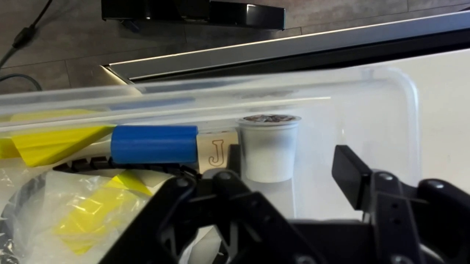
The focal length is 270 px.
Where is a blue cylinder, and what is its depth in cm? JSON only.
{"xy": [144, 144], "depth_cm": 20.1}
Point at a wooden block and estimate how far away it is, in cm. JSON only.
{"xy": [214, 141], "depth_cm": 20.4}
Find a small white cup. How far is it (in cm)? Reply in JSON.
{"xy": [268, 136], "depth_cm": 20.5}
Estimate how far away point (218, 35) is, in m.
1.117
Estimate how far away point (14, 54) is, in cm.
105.6
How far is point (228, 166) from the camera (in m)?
0.136
